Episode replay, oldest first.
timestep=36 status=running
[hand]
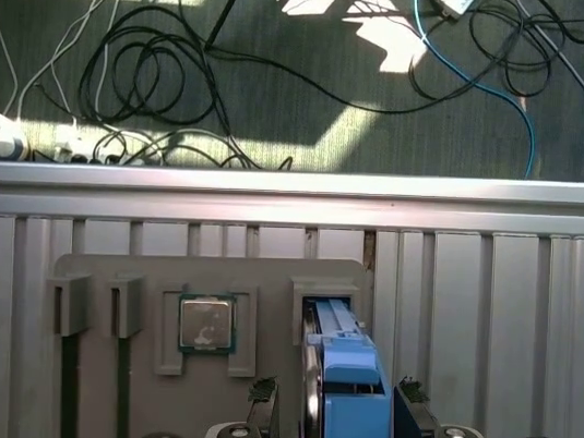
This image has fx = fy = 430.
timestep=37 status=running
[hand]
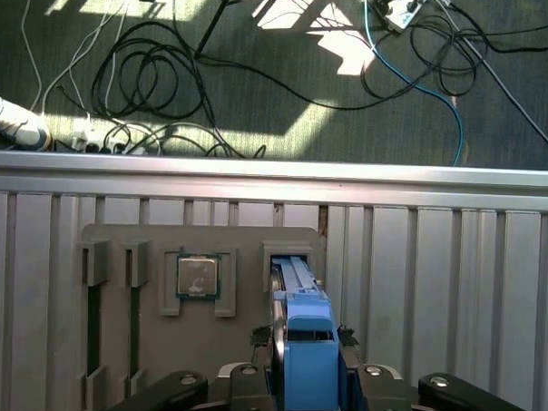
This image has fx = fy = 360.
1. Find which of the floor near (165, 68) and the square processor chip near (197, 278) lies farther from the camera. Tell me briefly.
the floor
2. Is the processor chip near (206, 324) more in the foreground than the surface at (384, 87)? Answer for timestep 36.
Yes.
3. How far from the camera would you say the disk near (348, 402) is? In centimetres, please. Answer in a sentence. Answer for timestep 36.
That's 13.1 cm.
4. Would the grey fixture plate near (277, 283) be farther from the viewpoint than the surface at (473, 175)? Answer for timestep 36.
No.
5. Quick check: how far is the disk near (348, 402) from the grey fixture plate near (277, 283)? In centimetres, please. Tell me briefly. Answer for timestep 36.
Best guess: 15.5 cm.
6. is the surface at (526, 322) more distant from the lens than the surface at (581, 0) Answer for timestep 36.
No.
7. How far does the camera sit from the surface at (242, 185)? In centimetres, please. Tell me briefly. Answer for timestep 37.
About 31.8 cm from the camera.
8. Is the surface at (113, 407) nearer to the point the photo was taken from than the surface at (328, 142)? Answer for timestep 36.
Yes.
